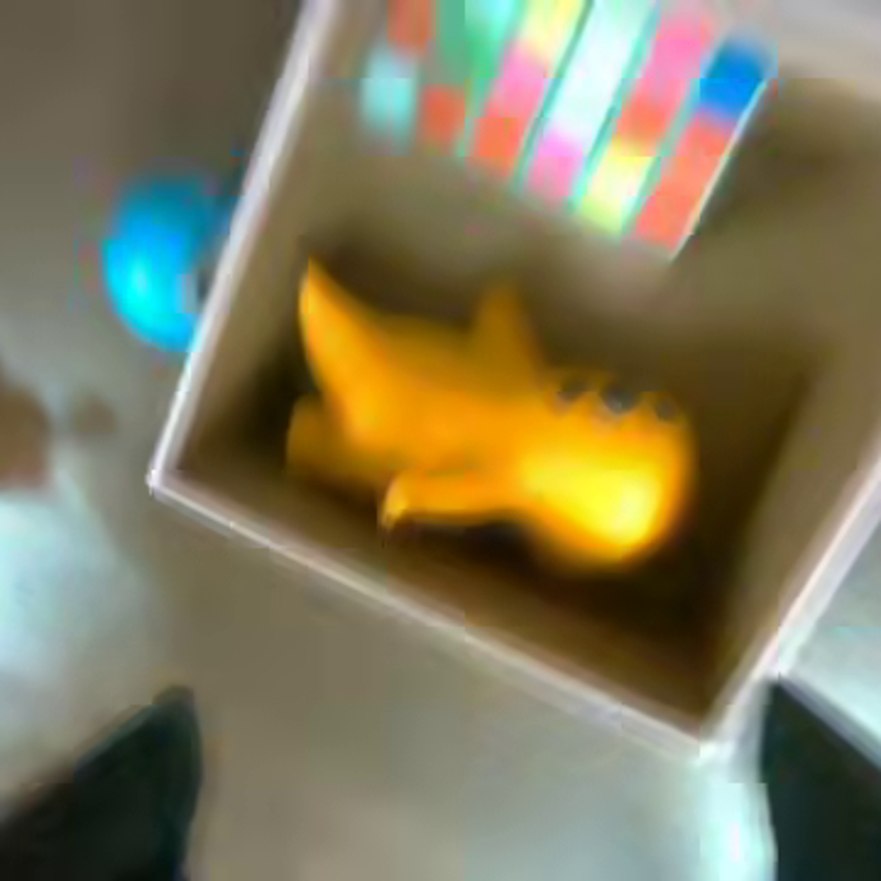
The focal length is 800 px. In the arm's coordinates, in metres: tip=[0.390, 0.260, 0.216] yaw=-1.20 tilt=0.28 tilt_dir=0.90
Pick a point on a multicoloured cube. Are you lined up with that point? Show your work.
Multicoloured cube: pixel (564, 86)
Where the gripper would land: (534, 457)
Offset right in the picture ≈ 0.005 m
Offset up in the picture ≈ 0.111 m
Picture right, in the arm's axes = (cos(yaw), sin(yaw)) = (cos(-1.20), sin(-1.20)) = (0.362, -0.932)
Picture up, in the arm's axes = (-sin(yaw), cos(yaw)) = (0.932, 0.362)
Move = offset right · picture right + offset up · picture up = 0.005 · (0.362, -0.932) + 0.111 · (0.932, 0.362) = (0.105, 0.036) m
Target = tip + move = (0.390, 0.260) + (0.105, 0.036) = (0.495, 0.296) m
Distance to move = √(0.105² + 0.036²) = 0.111 m
Lined up (within 0.02 m)? 0.111 ≥ 0.02, so no
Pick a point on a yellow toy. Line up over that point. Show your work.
Yellow toy: pixel (490, 429)
Where the gripper would land: (534, 457)
Offset right in the picture ≈ -0.014 m
Offset up in the picture ≈ 0.008 m
Picture right, in the arm's axes = (cos(yaw), sin(yaw)) = (cos(-1.20), sin(-1.20)) = (0.362, -0.932)
Picture up, in the arm's axes = (-sin(yaw), cos(yaw)) = (0.932, 0.362)
Move = offset right · picture right + offset up · picture up = -0.014 · (0.362, -0.932) + 0.008 · (0.932, 0.362) = (0.002, 0.016) m
Target = tip + move = (0.390, 0.260) + (0.002, 0.016) = (0.392, 0.276) m
Distance to move = √(0.002² + 0.016²) = 0.016 m
Lined up to begin with (within 0.02 m)? 0.016 < 0.02, so yes
